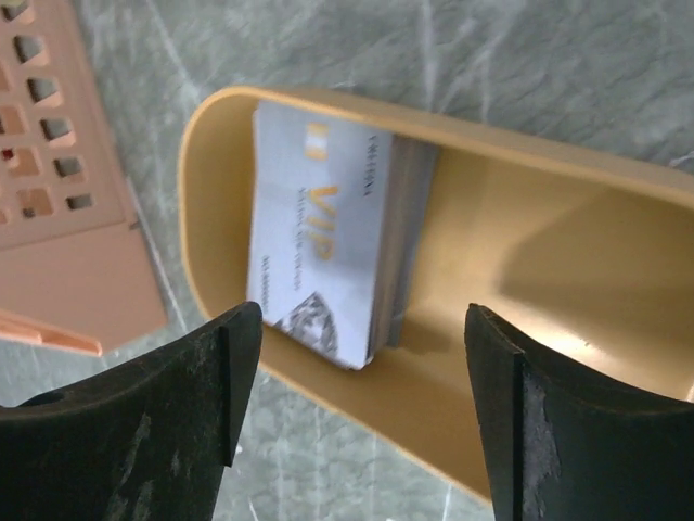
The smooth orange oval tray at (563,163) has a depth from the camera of 0.10 m.
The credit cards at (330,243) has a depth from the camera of 0.16 m.
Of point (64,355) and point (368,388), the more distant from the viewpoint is point (64,355).
